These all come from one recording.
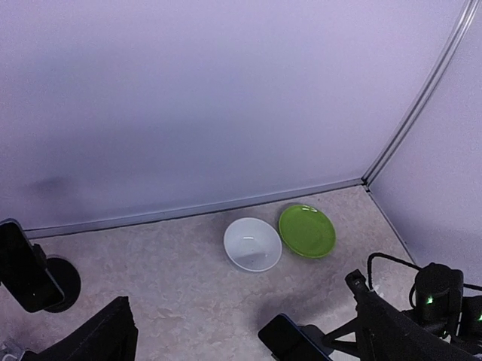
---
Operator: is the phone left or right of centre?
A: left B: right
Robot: A
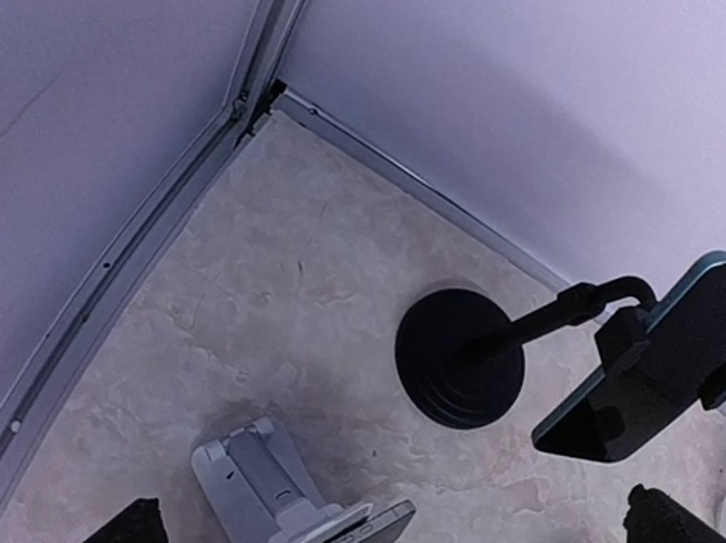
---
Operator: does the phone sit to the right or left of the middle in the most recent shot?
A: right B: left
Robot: A
